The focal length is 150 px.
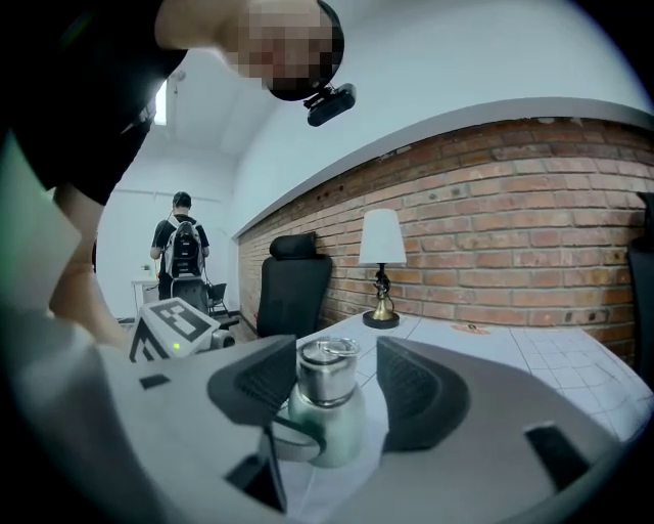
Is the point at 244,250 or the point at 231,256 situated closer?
the point at 244,250

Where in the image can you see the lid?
(328, 369)

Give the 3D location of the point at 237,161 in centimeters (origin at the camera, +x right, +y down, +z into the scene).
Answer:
(-199.0, -207.5, 266.2)

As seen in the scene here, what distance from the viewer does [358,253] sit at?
72.0cm

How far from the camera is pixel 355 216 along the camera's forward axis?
2.427 ft

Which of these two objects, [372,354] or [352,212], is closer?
[372,354]

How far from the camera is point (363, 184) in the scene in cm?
70.4

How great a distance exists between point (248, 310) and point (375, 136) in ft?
7.99

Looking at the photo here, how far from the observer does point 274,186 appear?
112.6 cm

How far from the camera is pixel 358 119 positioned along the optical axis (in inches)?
21.63

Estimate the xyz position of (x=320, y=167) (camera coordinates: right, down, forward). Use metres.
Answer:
(-0.057, -0.469, 0.722)

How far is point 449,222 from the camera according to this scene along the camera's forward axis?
44.9 centimetres

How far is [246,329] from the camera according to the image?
6.681 feet

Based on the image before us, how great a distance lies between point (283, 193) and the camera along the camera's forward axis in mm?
997

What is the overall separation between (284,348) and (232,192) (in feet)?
11.33

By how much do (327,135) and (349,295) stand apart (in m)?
0.84

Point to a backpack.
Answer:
[181,251]

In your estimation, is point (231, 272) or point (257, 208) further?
point (231, 272)

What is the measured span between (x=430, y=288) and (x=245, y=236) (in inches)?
95.30
